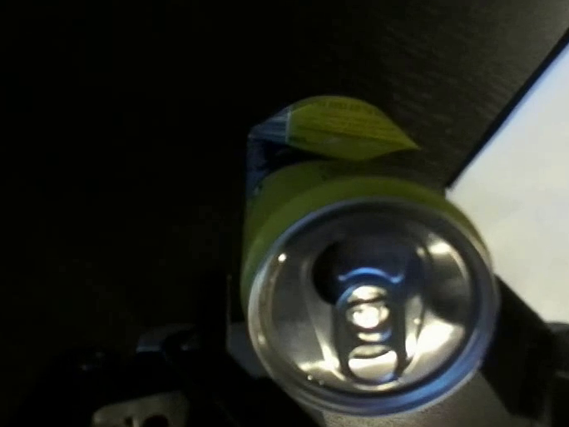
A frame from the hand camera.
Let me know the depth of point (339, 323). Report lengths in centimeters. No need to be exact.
15 centimeters

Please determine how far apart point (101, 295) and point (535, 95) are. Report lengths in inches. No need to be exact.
8 inches

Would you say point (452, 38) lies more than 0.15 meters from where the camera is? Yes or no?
Yes

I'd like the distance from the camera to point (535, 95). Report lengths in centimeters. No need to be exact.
26 centimeters

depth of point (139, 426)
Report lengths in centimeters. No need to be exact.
11 centimeters

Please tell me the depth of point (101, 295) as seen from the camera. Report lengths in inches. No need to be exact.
11 inches

